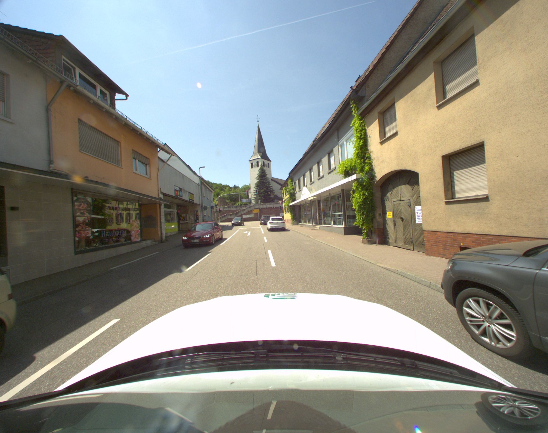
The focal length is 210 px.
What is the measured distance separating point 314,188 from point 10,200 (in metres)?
16.8

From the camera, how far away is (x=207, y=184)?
31345 millimetres

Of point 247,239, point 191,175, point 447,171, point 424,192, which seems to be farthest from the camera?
point 191,175

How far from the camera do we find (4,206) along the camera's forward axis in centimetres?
569

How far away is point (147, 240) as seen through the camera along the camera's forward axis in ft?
46.1

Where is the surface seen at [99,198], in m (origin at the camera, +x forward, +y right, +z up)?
(10.27, -8.95, 0.84)

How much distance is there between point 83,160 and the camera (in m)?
8.26

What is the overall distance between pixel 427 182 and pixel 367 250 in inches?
147

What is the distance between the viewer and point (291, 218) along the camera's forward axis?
3186 cm

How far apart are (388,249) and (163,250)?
1125cm

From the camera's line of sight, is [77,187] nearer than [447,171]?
No

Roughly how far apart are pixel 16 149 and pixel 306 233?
47.3 ft

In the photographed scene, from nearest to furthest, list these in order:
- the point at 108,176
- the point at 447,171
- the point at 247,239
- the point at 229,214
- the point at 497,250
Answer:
the point at 497,250
the point at 447,171
the point at 108,176
the point at 247,239
the point at 229,214

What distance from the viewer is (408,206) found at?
7.59 metres

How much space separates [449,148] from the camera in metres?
5.54

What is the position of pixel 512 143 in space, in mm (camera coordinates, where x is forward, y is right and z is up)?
(4168, 4769, 1451)

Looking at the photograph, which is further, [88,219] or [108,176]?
[108,176]

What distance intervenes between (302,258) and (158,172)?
12.6 m

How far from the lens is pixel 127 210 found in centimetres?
1303

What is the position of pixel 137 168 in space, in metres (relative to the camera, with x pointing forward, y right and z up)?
(12.33, -8.44, 2.80)

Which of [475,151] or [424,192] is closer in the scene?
[475,151]

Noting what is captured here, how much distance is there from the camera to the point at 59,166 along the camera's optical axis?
23.6 ft

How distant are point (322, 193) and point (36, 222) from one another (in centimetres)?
1432
